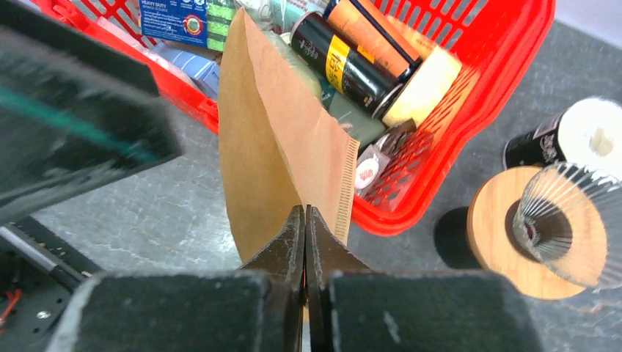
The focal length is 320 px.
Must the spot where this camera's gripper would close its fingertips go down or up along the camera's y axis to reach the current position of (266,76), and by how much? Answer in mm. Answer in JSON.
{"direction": "up", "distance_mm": 59}

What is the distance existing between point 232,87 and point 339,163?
0.068 meters

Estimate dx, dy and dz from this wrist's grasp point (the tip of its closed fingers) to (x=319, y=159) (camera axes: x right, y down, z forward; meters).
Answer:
(0.007, -0.026, 0.003)

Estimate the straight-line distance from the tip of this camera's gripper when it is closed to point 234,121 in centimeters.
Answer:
5.3

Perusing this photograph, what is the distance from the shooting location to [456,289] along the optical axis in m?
0.033

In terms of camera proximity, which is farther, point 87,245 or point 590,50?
point 590,50

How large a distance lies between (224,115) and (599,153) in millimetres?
413

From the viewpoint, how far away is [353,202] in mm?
194

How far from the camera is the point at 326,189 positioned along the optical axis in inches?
6.12

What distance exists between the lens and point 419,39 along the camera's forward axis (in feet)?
1.369

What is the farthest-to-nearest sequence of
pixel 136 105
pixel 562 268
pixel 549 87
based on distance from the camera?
1. pixel 549 87
2. pixel 562 268
3. pixel 136 105

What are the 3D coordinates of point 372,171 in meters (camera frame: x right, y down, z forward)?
(0.064, -0.005, 0.318)

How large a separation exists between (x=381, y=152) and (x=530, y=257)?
0.540 feet

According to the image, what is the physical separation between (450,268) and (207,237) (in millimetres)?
328

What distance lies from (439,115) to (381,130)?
0.399 feet

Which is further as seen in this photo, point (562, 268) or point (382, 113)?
point (382, 113)

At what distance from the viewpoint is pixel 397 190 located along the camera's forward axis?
23.8 centimetres

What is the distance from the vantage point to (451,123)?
0.221 meters

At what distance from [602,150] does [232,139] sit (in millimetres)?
413

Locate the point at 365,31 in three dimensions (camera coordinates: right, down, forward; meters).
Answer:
(0.068, -0.177, 0.384)

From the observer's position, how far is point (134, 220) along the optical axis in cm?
43.5

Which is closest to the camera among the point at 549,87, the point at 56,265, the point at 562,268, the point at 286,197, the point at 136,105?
the point at 136,105

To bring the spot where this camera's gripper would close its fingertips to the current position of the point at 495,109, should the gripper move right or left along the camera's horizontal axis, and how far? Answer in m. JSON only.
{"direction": "right", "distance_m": 0.128}

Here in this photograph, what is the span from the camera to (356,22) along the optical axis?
0.383m

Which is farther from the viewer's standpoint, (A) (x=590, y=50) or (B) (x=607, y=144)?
(A) (x=590, y=50)

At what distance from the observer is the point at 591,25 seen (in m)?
0.508

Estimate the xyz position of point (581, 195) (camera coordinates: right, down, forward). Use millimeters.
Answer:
(236, 16, 272)
